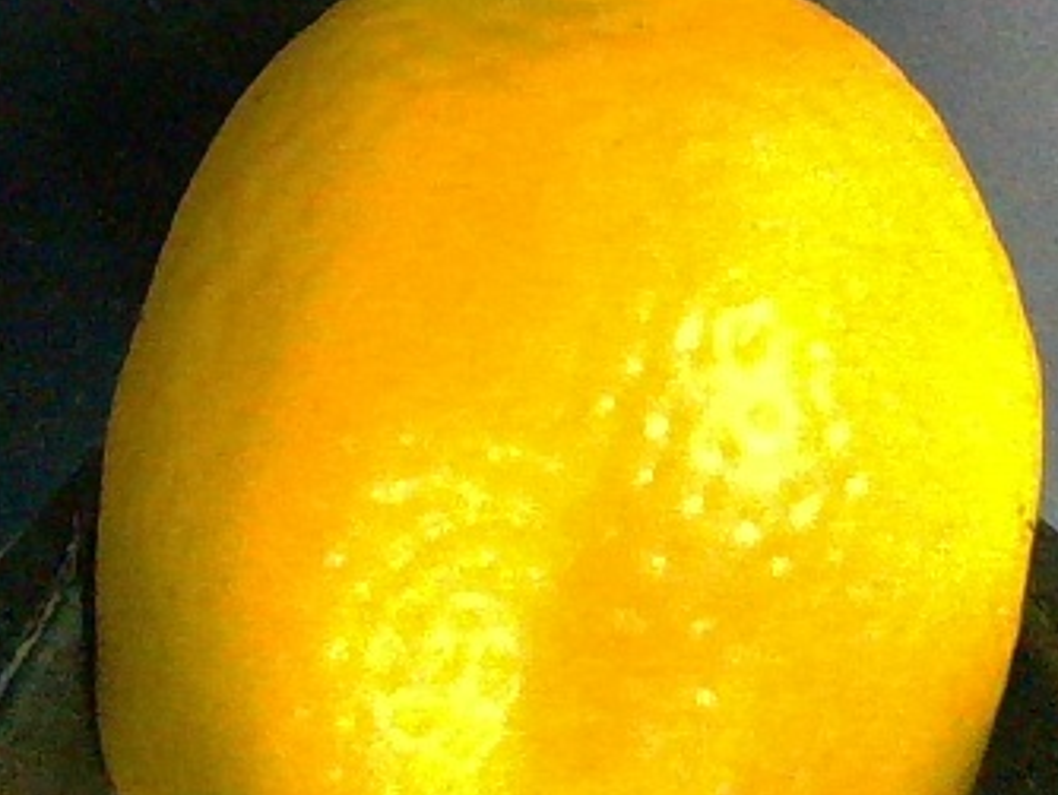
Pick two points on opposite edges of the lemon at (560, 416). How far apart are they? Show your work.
Physical span ~ 5.7 cm
Endpoints: (112, 416), (1040, 416)
Span in pixels = 1040 - 112 = 928 px
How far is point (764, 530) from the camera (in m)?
0.065
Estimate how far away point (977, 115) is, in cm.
13.4
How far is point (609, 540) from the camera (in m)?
0.064
